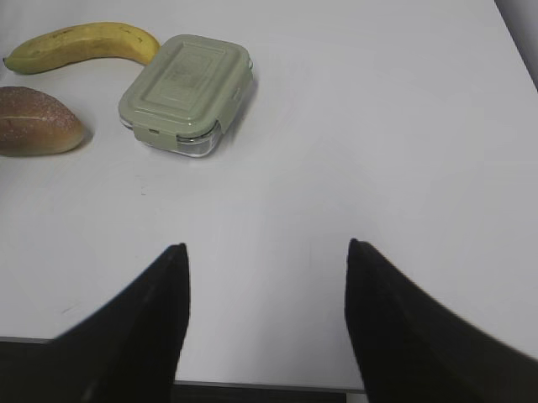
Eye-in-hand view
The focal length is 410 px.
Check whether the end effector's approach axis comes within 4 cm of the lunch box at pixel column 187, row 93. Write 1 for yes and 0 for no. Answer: 0
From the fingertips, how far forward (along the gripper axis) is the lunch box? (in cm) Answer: 30.8 cm.
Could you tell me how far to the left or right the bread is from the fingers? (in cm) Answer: 21.4 cm left, approximately.
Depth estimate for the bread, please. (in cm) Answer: About 39.9 cm from the camera.
